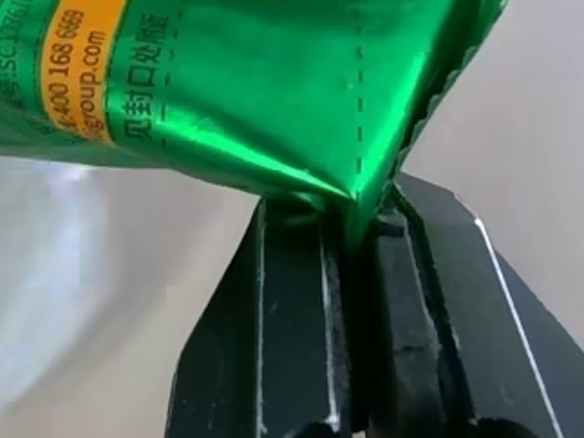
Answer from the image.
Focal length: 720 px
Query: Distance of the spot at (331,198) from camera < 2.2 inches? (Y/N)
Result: N.
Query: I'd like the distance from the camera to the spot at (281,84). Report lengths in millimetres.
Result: 75 millimetres.
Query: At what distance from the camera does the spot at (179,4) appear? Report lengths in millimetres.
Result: 74 millimetres.
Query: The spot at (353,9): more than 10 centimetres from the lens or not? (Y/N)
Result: N.
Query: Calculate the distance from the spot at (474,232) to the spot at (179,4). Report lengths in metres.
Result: 0.040 metres.
